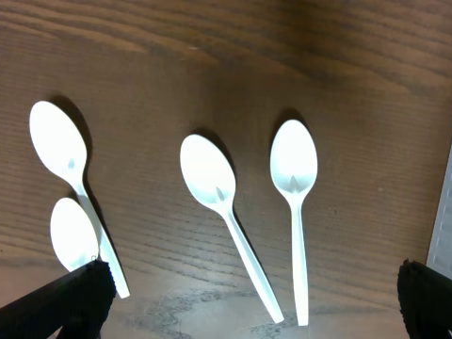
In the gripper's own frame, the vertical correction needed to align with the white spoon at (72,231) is 7.7 centimeters down.
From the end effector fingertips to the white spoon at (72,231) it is 20.2 centimeters.
